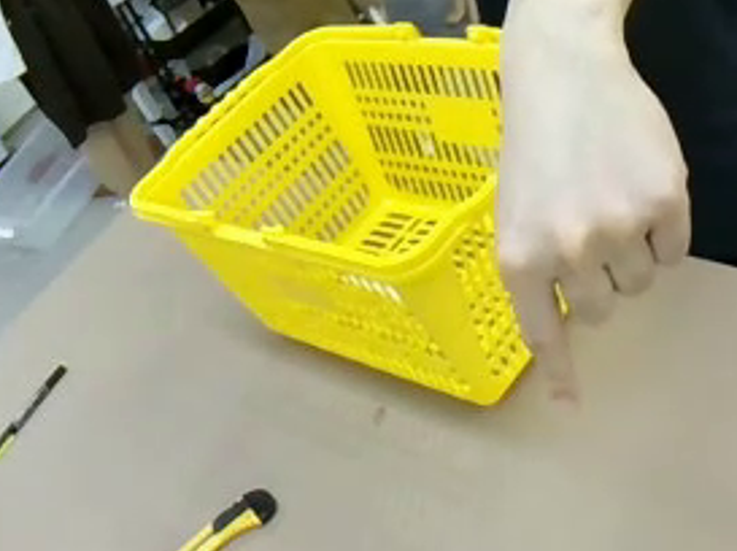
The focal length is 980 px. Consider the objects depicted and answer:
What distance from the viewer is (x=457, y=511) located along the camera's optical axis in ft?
2.229

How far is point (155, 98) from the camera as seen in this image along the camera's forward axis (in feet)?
10.928

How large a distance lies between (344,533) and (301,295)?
187mm

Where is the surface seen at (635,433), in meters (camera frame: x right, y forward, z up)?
(0.188, 0.662, -0.109)

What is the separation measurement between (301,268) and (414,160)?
0.263 metres

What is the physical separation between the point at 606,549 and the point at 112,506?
18.03 inches

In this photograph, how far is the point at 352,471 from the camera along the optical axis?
0.750 metres

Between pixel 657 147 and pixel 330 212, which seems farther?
pixel 330 212

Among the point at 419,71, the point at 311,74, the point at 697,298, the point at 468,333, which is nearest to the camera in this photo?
the point at 468,333

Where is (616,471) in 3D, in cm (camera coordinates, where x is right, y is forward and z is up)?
(17.0, 64.4, -13.2)

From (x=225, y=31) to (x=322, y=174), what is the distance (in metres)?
2.469

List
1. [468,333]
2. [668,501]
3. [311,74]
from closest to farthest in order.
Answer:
1. [668,501]
2. [468,333]
3. [311,74]

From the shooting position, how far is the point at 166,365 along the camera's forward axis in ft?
3.159

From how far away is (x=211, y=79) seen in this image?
11.218 ft

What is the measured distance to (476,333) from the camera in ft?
2.217

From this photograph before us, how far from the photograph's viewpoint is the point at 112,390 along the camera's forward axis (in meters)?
0.977

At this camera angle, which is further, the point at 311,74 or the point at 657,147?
the point at 311,74

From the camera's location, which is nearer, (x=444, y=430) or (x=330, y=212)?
(x=444, y=430)

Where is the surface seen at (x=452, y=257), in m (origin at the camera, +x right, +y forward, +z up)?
(0.052, 0.618, 0.012)

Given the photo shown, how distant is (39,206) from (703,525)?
10.526 feet

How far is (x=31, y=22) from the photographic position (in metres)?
2.279

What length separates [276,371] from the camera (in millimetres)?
882

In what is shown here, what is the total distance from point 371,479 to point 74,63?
1919mm
